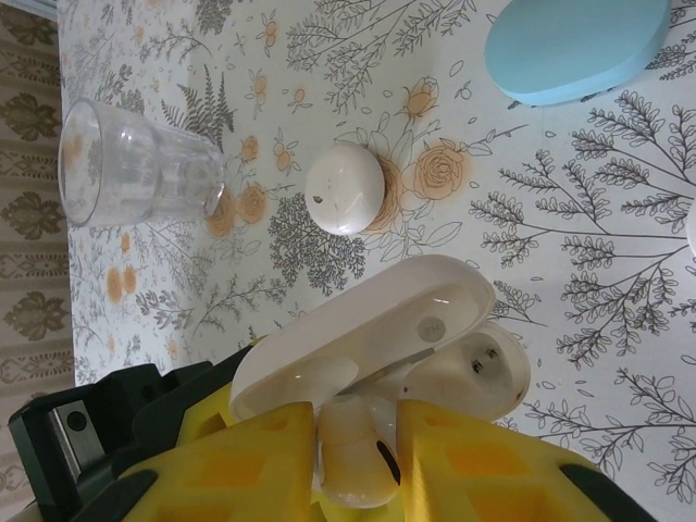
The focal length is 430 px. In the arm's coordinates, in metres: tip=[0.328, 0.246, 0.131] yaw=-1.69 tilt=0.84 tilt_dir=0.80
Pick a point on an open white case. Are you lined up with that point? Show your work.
Open white case: pixel (370, 326)
Where the gripper would land if lowered straight down: (356, 422)
Gap right in the picture ≈ 0.010 m
Gap up in the picture ≈ 0.022 m
Picture right, in the arm's axes = (cos(yaw), sin(yaw)) = (cos(-1.69), sin(-1.69)) = (-0.119, -0.993)
Picture up, in the arm's axes = (-sin(yaw), cos(yaw)) = (0.993, -0.119)
Move = gap right * picture right + gap up * picture up = 0.010 * (-0.119, -0.993) + 0.022 * (0.993, -0.119) = (0.021, -0.013) m
Target = tip + move = (0.328, 0.246) + (0.021, -0.013) = (0.349, 0.233) m
Distance to move = sqrt(0.021^2 + (-0.013)^2) = 0.025 m
Lined up (within 0.02 m)? 0.025 >= 0.02, so no
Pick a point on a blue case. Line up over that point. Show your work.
Blue case: pixel (576, 44)
Where the gripper would land if lowered straight down: (356, 422)
Gap right in the picture ≈ 0.028 m
Gap up in the picture ≈ 0.111 m
Picture right, in the arm's axes = (cos(yaw), sin(yaw)) = (cos(-1.69), sin(-1.69)) = (-0.119, -0.993)
Picture up, in the arm's axes = (-sin(yaw), cos(yaw)) = (0.993, -0.119)
Move = gap right * picture right + gap up * picture up = 0.028 * (-0.119, -0.993) + 0.111 * (0.993, -0.119) = (0.107, -0.041) m
Target = tip + move = (0.328, 0.246) + (0.107, -0.041) = (0.435, 0.205) m
Distance to move = sqrt(0.107^2 + (-0.041)^2) = 0.115 m
Lined up already (within 0.02 m)? 0.115 >= 0.02, so no
